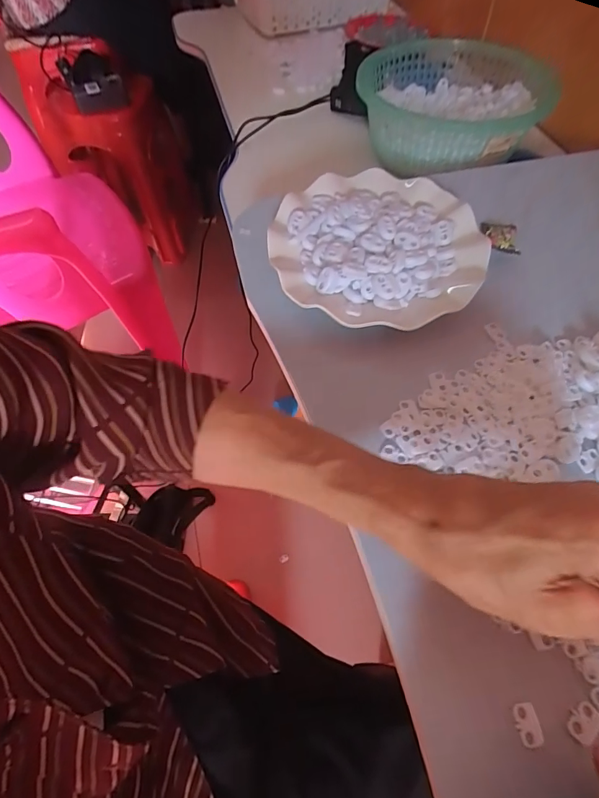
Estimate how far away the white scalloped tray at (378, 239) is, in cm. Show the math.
Edges: (266, 246), (491, 246)
Actual size ≈ 18.9 cm
Apparent size = 491 − 266 = 225 px
Focal length ≈ 430 px
Distance = focal length × actual size / apparent size = 430 × 18.9 / 225 = 36.1 cm
